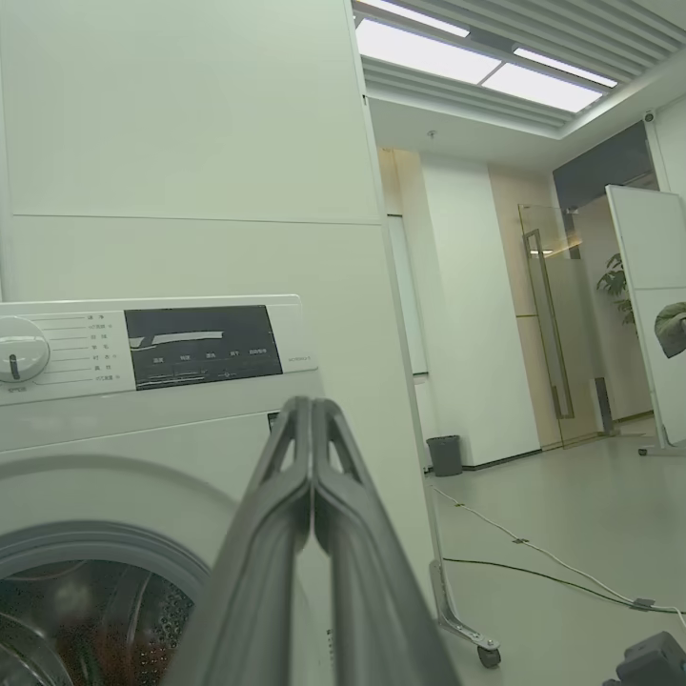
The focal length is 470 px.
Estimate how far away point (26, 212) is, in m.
0.712
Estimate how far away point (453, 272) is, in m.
3.473
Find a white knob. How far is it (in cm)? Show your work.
Position in the image: (10, 344)
Endpoints: (12, 317), (12, 381)
Size in the image = 381 - 317 = 64 px
Real size ≈ 5.3 cm
Depth = focal length · real size / size in the image = 470 · 5.3 / 64 = 38.9 cm
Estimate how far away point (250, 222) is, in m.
0.862
